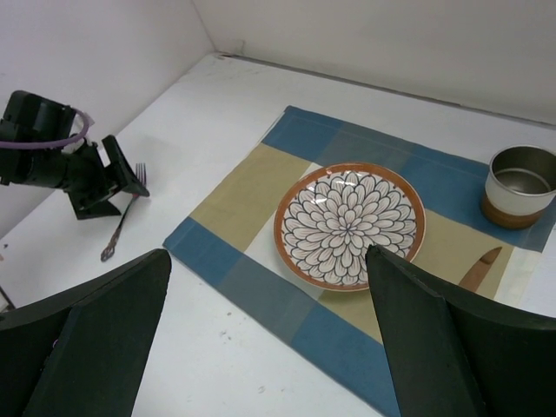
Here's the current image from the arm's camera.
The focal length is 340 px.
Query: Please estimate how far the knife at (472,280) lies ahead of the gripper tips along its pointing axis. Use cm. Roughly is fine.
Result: 12 centimetres in the pointing direction.
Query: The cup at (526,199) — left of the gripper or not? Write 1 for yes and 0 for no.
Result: 0
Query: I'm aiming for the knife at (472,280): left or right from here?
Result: Easy: right.
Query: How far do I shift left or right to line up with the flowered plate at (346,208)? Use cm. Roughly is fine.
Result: My estimate is 11 centimetres to the right.
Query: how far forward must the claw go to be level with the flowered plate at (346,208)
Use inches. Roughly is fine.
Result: Approximately 10 inches.
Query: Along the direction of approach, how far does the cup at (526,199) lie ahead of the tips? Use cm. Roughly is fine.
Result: The cup at (526,199) is 18 centimetres ahead.
